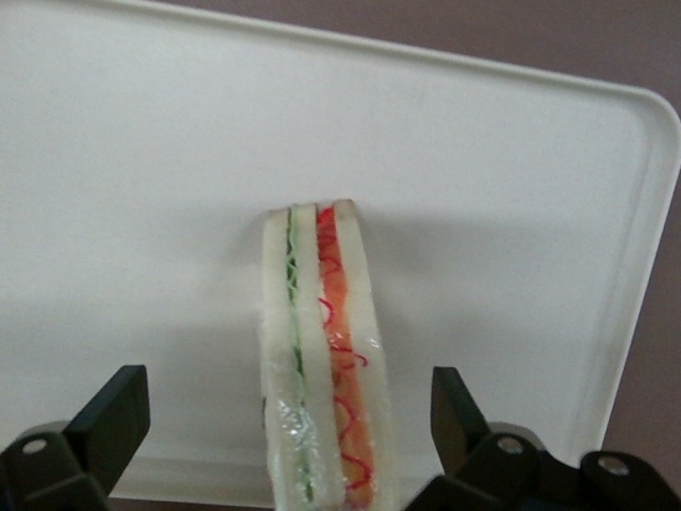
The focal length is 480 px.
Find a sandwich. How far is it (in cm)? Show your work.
Location: (320, 350)
Endpoints: (260, 364), (383, 354)
Span in pixels = √((383 - 260)² + (364 - 354)²) = 123 px
True span ≈ 4.8 cm
Depth = focal length · true span / span in pixels = 480 · 4.8 / 123 = 18.7 cm
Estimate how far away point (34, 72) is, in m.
0.230
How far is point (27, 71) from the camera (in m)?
0.229
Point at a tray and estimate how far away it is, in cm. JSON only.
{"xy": [117, 164], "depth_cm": 24.2}
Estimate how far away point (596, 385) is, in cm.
28.5
